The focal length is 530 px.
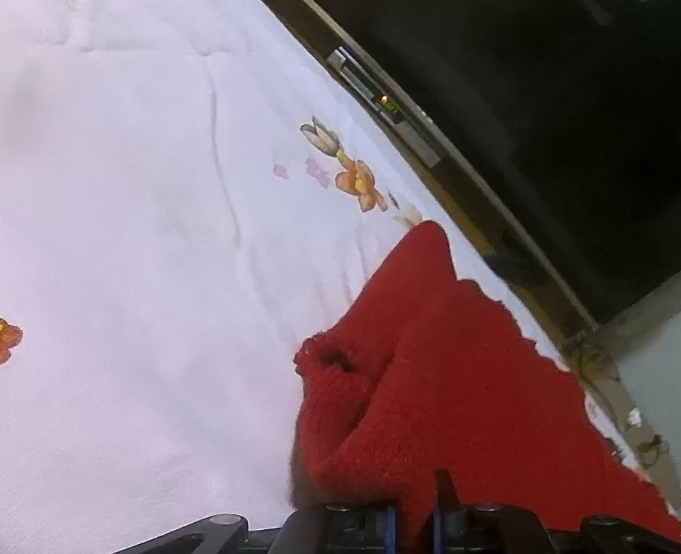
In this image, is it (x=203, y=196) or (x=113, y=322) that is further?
(x=203, y=196)

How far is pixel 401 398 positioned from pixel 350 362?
2.6cm

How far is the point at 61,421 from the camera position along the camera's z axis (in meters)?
0.10

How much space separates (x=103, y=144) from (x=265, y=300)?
7.8 cm

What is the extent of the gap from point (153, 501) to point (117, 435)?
0.02 meters

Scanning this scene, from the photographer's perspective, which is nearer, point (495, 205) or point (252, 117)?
point (252, 117)

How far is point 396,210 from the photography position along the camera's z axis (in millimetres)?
334

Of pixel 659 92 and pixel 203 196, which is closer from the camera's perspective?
pixel 203 196

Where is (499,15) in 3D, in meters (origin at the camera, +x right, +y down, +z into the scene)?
(0.241, -0.434, 0.776)

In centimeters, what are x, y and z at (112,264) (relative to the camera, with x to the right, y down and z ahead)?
(-6.2, -0.5, 13.7)

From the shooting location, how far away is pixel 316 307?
0.20m

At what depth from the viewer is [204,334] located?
0.15 m

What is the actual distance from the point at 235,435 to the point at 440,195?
2.517ft

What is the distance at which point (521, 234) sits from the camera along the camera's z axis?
0.87 meters

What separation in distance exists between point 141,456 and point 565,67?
855 mm

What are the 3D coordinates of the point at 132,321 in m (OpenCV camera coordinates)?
(-0.054, 0.010, 0.131)

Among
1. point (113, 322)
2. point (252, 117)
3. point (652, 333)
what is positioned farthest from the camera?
point (652, 333)

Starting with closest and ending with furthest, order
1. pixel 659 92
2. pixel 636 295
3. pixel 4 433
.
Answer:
pixel 4 433, pixel 659 92, pixel 636 295

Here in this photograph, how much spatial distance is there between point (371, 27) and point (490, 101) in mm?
239

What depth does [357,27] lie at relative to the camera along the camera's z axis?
86.1 cm

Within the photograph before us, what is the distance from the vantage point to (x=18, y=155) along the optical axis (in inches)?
5.21

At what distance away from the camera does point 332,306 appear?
0.20m

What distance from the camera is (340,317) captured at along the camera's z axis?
20.4 centimetres
